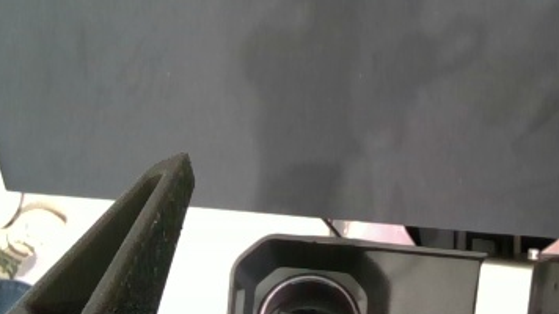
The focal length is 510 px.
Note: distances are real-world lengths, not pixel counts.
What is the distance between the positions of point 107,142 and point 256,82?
4.82 inches

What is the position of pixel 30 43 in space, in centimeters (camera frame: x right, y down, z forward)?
(-16.6, -7.6, 37.2)

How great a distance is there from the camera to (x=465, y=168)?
1.228 feet

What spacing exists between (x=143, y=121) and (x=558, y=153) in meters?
0.308

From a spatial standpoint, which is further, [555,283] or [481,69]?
[555,283]

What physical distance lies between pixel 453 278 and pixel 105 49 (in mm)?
342

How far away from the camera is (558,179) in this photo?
0.369 m

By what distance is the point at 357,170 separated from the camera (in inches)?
15.17

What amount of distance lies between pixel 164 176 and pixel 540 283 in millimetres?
462

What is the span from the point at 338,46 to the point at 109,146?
0.611ft

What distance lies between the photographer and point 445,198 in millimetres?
387

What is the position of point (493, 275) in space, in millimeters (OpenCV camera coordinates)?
(200, 110, 447)

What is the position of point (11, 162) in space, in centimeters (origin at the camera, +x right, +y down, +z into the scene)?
(-20.1, 0.5, 41.4)

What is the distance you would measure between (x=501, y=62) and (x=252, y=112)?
17.8 centimetres

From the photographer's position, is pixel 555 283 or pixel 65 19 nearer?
pixel 65 19

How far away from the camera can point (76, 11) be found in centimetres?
36.0

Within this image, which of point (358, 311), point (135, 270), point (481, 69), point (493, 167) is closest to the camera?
point (135, 270)

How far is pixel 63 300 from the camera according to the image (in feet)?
0.280

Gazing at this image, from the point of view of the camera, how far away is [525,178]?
37.2 centimetres

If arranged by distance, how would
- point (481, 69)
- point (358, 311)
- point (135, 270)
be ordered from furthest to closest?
point (358, 311), point (481, 69), point (135, 270)

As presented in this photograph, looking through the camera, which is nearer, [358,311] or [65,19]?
[65,19]

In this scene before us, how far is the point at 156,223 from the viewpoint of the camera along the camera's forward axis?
10.2 centimetres

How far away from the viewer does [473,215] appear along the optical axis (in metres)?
0.391
